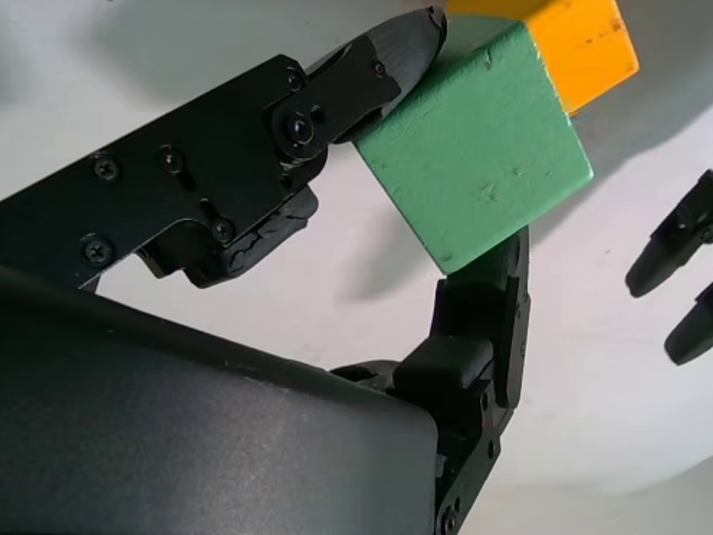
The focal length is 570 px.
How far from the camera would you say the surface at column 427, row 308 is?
That's 417 millimetres.
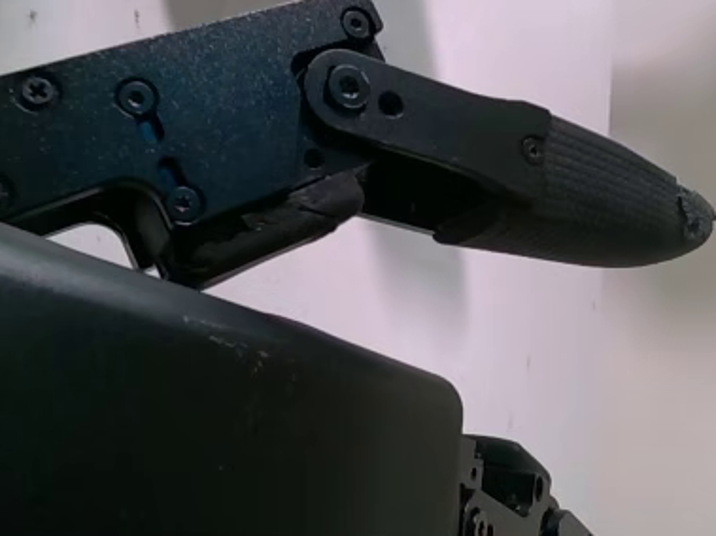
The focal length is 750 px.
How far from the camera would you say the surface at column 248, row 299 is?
That's 231 millimetres.
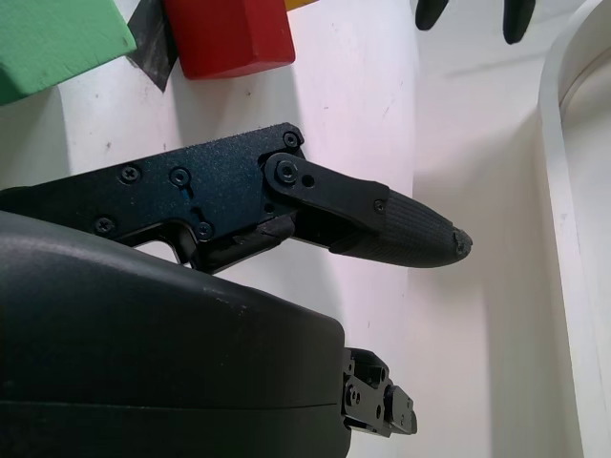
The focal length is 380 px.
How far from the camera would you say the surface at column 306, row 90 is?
That's 330 millimetres.
